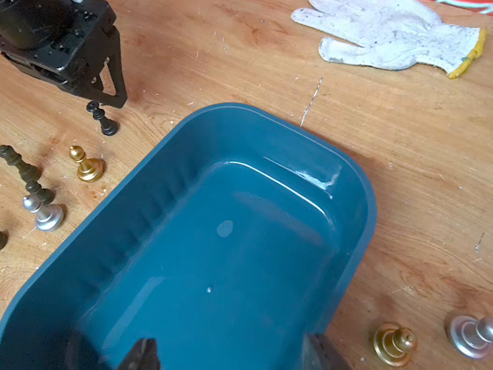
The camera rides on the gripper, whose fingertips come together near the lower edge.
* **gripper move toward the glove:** 19.4cm right; 5.4cm up; 33.8cm forward
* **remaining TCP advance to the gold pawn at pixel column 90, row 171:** 22.7cm
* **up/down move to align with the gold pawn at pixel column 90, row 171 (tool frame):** 5.8cm down
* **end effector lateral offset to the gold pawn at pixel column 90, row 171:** 14.6cm left
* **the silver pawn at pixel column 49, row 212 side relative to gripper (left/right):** Left
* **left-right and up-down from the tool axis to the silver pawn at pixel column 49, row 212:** 17.4cm left; 7.9cm down
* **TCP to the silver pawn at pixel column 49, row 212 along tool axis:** 18.9cm
